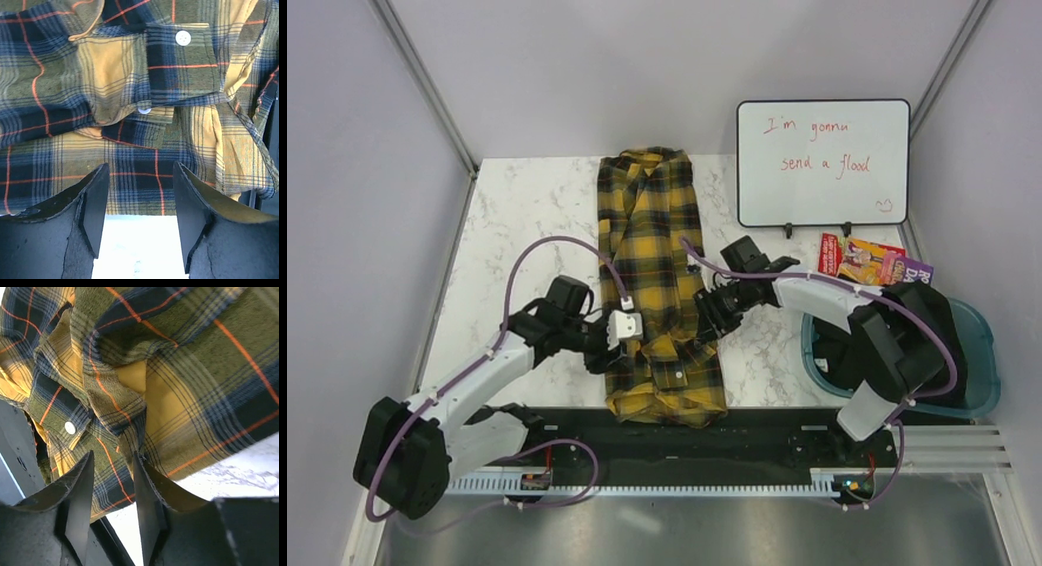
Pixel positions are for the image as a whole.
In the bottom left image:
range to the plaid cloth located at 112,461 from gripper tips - 0.062 m.
